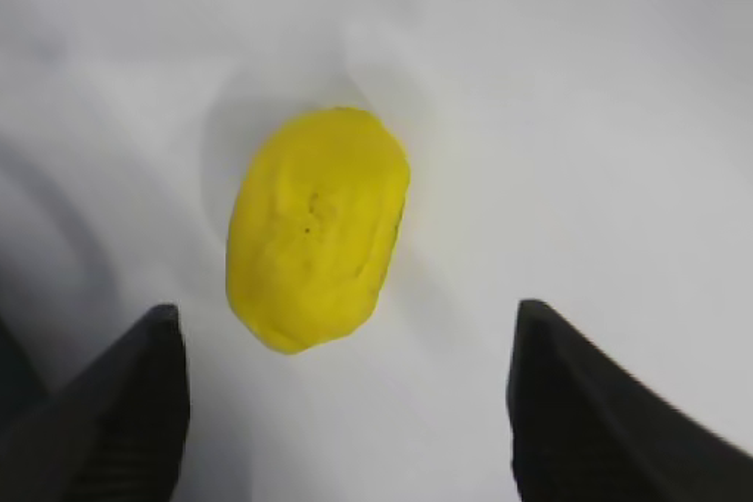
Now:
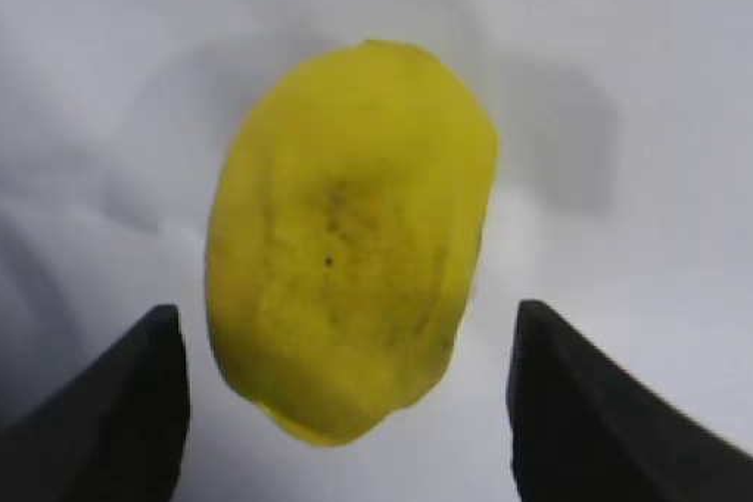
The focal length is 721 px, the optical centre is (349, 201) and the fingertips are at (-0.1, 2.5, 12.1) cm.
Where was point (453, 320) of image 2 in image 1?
[378, 275]
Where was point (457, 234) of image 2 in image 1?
[383, 221]
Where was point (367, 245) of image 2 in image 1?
[330, 222]
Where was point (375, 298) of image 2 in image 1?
[332, 253]
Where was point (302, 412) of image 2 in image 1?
[280, 325]
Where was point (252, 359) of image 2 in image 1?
[253, 288]
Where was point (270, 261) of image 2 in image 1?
[271, 227]
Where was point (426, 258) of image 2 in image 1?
[364, 233]
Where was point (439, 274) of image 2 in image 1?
[371, 244]
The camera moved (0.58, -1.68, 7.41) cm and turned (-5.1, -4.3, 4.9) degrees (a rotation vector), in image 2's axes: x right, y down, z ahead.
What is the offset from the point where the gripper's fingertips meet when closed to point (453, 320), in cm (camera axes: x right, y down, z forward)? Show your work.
Match in image 1: (378, 275)
Lens distortion: small
With the camera's turn undone = (378, 275) rotated by (5.1, 4.3, -4.9) degrees = (436, 206)
Disparity in y = 206 - 320 = -114 px
Pixels from centre = 206 - 201 = 5 px
Depth = (focal length * move down - pixels from centre * move ahead) / disparity = (721 * (-1.68) - 5 * 7.41) / (-114) = (-1211.28 - 37.05) / (-114) = -1248.33 / (-114) = 11.0 cm
Right of the camera = (x - centre x) * depth / focal length = (453 - 349) * 11.0 / 721 = 1.6 cm
Down from the camera = (y - centre y) * depth / focal length = (320 - 201) * 11.0 / 721 = 1.8 cm
From the fingertips = (right, down, depth) - fingertips = (1.6, 1.8, 11.0) - (-0.1, 2.5, 12.1) = (1.7, -0.7, -1.1) cm
If I closed now, would that point be between the fingertips? maybe
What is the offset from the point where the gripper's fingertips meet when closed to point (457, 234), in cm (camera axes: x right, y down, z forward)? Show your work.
Match in image 1: (383, 221)
Lens distortion: small
With the camera's turn undone = (383, 221) rotated by (5.1, 4.3, -4.9) degrees = (436, 151)
Disparity in y = 151 - 234 = -83 px
Pixels from centre = 151 - 201 = -50 px
Depth = (focal length * move down - pixels from centre * move ahead) / disparity = (721 * (-1.68) - (-50) * 7.41) / (-83) = (-1211.28 - (-370.5)) / (-83) = -840.78 / (-83) = 10.1 cm
Right of the camera = (x - centre x) * depth / focal length = (457 - 349) * 10.1 / 721 = 1.5 cm
Down from the camera = (y - centre y) * depth / focal length = (234 - 201) * 10.1 / 721 = 0.5 cm
From the fingertips = (right, down, depth) - fingertips = (1.5, 0.5, 10.1) - (-0.1, 2.5, 12.1) = (1.6, -2.0, -2.0) cm
If I closed now, would that point be between the fingertips? no
